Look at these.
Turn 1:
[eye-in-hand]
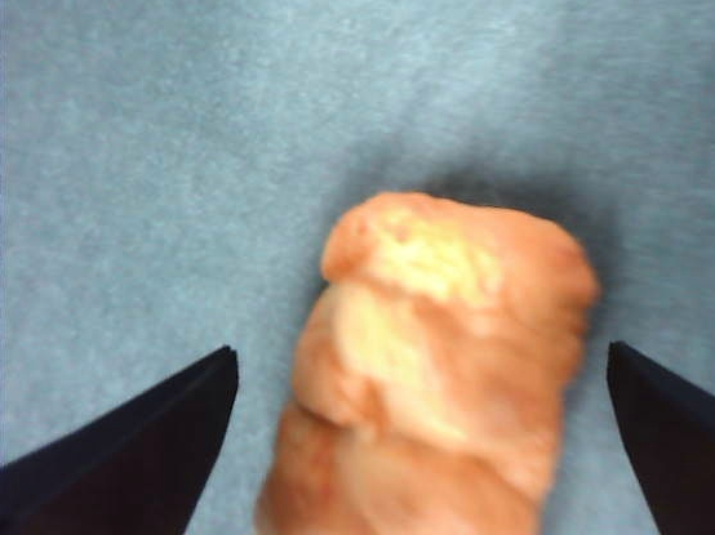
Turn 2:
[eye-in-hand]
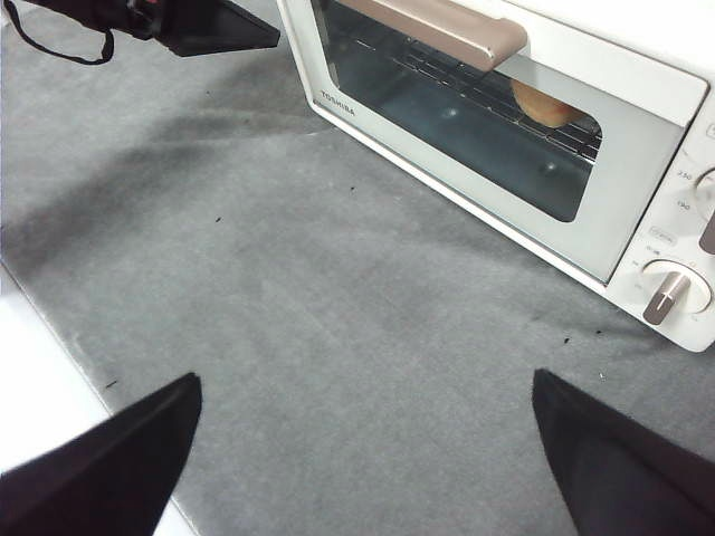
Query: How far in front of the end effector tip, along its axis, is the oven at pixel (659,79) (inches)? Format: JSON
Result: {"answer_in": 4.5}
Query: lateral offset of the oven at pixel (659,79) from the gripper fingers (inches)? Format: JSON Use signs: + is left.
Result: {"left_in": -4.7}
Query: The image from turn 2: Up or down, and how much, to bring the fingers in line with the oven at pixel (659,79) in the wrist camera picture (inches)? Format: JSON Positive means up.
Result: {"up_in": 2.7}
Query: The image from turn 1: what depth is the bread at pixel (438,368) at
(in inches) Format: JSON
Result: {"answer_in": 4.1}
